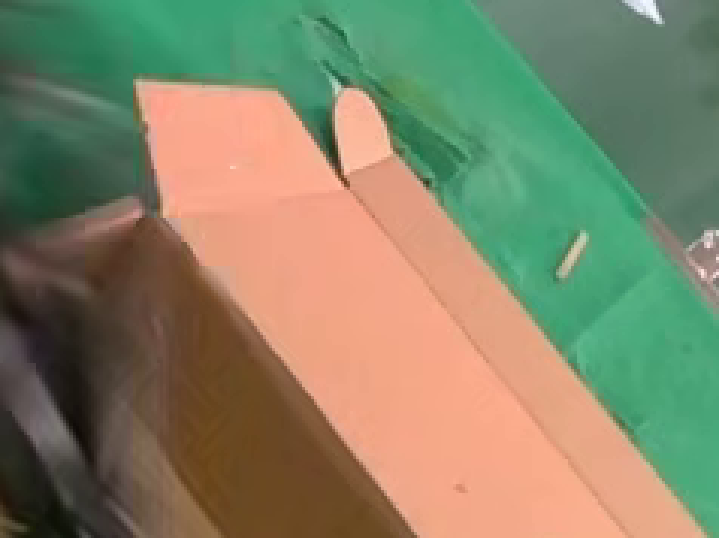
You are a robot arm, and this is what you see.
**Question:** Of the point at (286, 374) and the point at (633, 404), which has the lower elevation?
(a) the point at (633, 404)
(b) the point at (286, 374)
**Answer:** a

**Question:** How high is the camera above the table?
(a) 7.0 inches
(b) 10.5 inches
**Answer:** b

